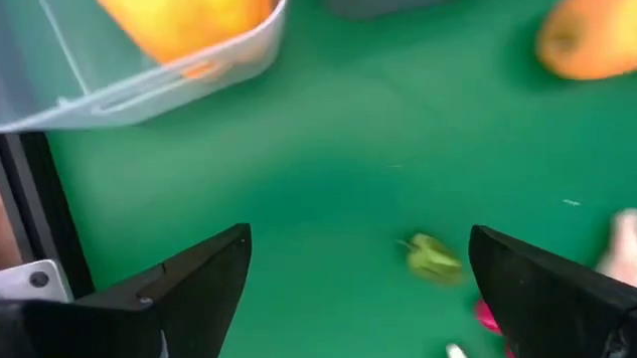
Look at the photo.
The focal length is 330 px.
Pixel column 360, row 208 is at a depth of 21 cm.
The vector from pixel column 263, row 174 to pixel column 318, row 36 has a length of 9 cm.
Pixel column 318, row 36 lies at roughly 20 cm from the camera.
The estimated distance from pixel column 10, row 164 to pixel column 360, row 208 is 21 cm.
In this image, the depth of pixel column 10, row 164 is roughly 19 cm.
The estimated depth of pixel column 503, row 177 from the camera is 21 cm.
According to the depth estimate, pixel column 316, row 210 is 21 cm from the camera.
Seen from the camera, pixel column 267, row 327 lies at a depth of 21 cm.
